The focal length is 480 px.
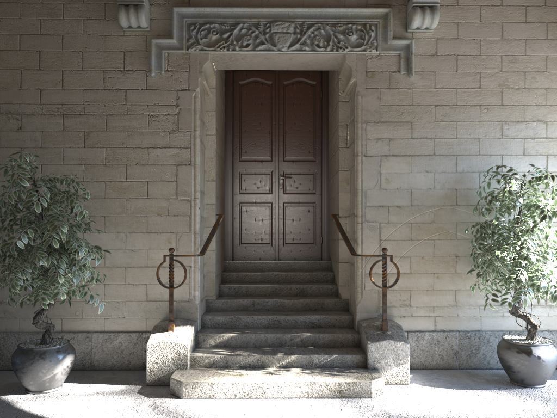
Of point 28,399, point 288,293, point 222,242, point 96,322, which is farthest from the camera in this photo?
point 222,242

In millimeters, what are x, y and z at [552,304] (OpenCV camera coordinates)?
(2210, 589, 3889)

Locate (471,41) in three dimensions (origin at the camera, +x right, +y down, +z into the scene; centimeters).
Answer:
(156, -154, 390)

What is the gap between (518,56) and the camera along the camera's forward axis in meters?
3.90

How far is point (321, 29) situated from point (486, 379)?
9.82ft

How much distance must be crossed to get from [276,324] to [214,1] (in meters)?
2.67

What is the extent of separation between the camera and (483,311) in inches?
153

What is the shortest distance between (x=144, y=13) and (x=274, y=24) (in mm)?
1006

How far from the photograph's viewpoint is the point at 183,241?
386 centimetres

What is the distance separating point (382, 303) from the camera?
11.7 feet

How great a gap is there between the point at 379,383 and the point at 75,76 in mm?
3291

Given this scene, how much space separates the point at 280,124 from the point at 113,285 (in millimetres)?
2387

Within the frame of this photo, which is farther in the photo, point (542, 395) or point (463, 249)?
point (463, 249)

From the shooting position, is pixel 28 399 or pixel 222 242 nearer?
pixel 28 399

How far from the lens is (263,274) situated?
4.74 meters

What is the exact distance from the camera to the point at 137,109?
3.87 m

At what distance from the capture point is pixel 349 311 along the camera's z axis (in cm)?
422

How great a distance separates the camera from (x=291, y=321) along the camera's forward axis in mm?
3989

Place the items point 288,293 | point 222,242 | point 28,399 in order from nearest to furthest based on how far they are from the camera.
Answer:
point 28,399, point 288,293, point 222,242

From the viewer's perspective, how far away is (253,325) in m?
3.99

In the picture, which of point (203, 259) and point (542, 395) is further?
point (203, 259)

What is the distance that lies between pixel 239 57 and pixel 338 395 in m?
2.72

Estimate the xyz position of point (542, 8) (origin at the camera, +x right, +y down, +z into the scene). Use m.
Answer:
(2.14, -1.81, 3.90)
